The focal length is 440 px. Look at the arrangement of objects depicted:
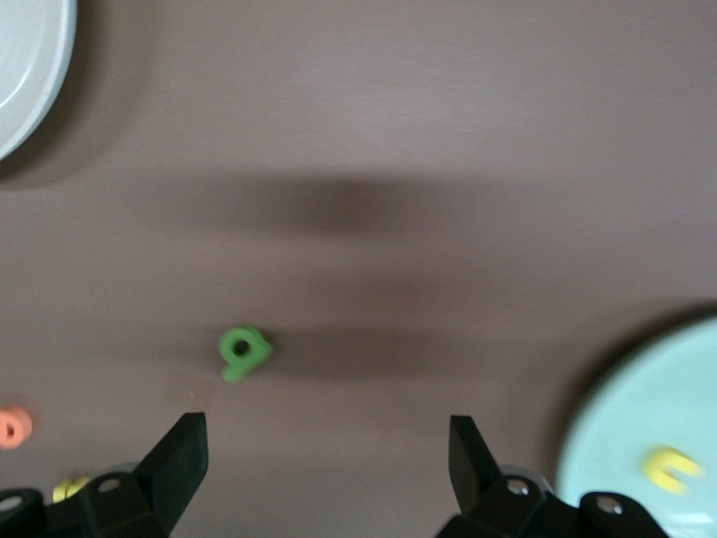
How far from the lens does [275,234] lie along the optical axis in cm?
24.0

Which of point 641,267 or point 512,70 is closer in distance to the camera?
point 512,70

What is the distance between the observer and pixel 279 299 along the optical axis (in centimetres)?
24.9

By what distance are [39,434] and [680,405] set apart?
396 mm

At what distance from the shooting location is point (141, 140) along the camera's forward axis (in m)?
0.230

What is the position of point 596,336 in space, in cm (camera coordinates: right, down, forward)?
(13.3, 3.7, 24.3)

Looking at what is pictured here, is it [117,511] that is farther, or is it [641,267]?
[641,267]

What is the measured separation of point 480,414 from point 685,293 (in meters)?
0.131

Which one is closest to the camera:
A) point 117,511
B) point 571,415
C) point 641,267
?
point 117,511

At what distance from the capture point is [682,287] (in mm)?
233

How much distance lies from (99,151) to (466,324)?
22.4 cm

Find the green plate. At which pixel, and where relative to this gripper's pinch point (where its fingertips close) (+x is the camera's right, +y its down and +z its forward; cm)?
(627, 437), offset (16.5, 3.7, 8.5)

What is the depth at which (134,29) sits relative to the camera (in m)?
0.216

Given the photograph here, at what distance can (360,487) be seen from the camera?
0.914 feet

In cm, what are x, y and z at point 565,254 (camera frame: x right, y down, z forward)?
(11.0, -0.8, 23.3)

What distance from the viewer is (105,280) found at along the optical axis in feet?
0.828

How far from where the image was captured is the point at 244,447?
0.276 metres

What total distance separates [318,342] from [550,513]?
169mm
